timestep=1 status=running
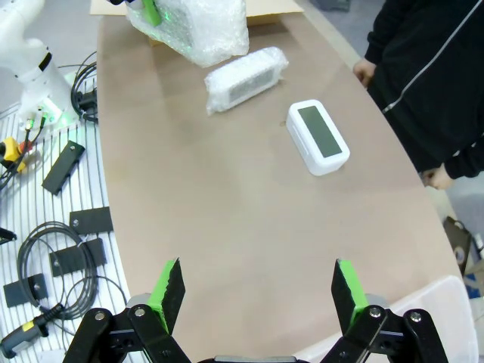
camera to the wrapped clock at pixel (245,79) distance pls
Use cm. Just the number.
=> 47.5
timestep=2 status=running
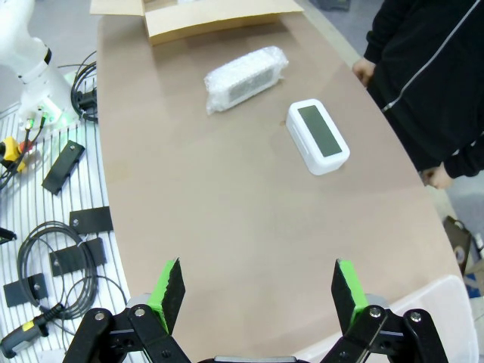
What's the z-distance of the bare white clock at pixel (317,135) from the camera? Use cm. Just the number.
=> 46.6
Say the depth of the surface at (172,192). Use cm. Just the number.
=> 46.3
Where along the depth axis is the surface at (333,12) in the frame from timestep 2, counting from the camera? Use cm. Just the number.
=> 201.5
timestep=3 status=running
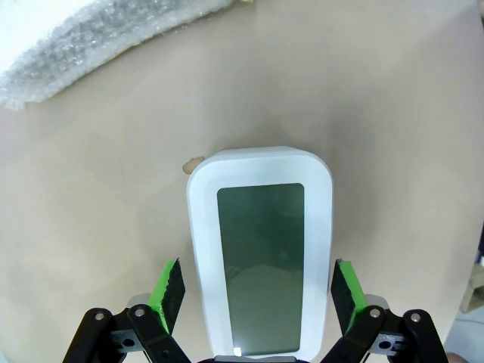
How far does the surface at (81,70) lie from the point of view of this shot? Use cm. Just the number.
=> 14.0
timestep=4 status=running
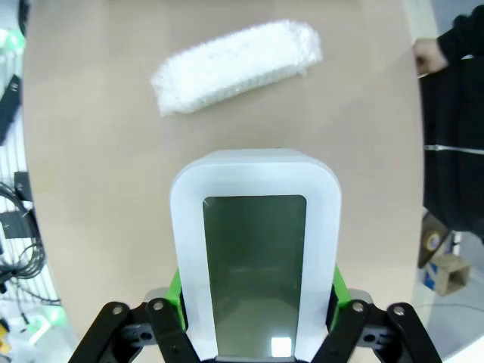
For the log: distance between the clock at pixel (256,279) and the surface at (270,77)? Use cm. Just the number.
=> 23.6
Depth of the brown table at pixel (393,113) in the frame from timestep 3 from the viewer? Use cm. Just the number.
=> 15.8
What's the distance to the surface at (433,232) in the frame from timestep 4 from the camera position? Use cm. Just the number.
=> 140.9
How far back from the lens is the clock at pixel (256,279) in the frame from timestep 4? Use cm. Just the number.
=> 10.5
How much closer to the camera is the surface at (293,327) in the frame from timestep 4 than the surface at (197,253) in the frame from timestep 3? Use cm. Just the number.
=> 2.4
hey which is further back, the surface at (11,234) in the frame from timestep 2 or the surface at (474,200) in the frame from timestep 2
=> surface at (474,200) in the frame from timestep 2
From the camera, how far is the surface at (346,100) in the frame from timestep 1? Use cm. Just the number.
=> 56.3
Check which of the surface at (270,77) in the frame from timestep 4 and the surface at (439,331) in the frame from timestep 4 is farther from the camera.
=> surface at (439,331) in the frame from timestep 4
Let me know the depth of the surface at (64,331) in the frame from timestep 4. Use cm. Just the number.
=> 49.6
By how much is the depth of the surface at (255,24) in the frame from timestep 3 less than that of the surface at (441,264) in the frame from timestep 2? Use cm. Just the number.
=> 28.2
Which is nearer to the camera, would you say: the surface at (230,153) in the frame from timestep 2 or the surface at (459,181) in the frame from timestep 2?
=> surface at (230,153) in the frame from timestep 2
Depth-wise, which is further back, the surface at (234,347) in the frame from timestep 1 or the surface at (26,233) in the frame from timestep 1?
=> surface at (26,233) in the frame from timestep 1
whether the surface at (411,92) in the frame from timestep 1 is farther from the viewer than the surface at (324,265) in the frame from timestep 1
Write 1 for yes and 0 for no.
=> 1
